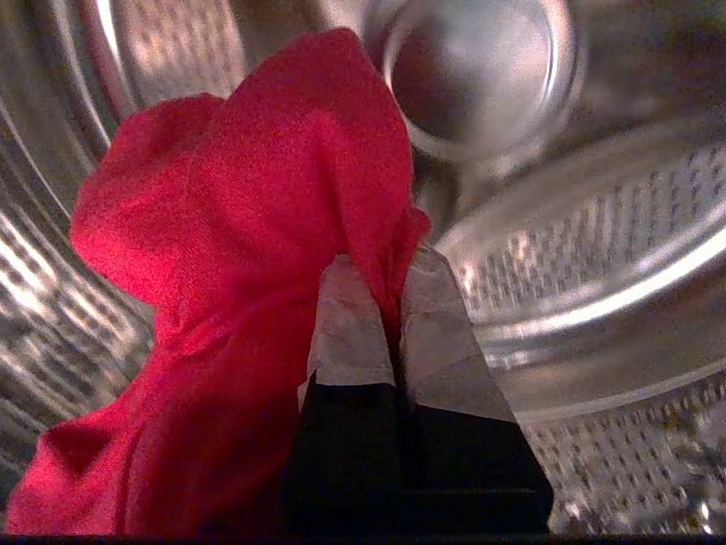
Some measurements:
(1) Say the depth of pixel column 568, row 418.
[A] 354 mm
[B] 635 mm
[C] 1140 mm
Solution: [A]
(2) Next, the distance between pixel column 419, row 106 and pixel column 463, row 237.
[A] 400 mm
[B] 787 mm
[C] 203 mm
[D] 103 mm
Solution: [D]
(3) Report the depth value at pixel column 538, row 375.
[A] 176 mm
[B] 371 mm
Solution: [B]
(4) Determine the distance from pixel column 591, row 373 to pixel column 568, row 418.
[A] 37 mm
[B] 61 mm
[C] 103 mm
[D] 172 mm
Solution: [A]
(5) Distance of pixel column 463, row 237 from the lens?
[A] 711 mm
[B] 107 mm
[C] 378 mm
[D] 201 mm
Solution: [C]
